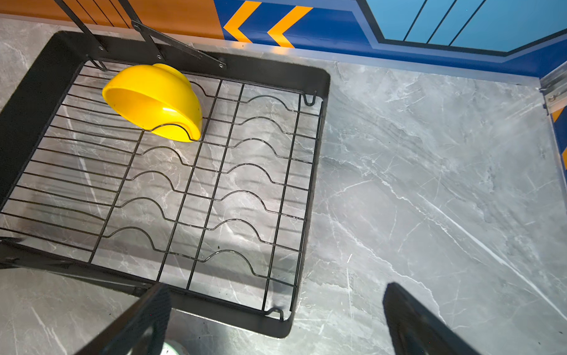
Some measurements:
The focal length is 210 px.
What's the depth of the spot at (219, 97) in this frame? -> The distance between the lens and the spot at (219, 97) is 0.32 meters.
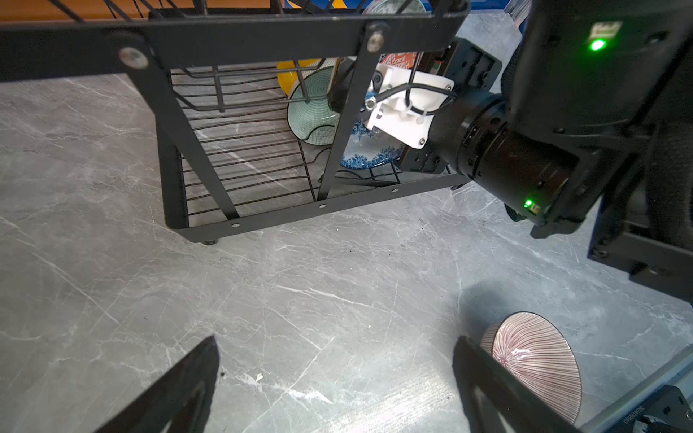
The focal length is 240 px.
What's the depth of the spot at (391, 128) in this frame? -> The distance between the lens and the spot at (391, 128) is 0.19 meters.
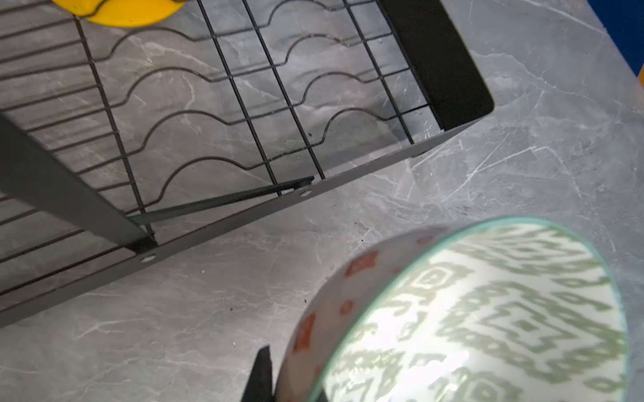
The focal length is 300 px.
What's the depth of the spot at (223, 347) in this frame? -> The distance between the lens and the spot at (223, 347) is 0.20 meters.
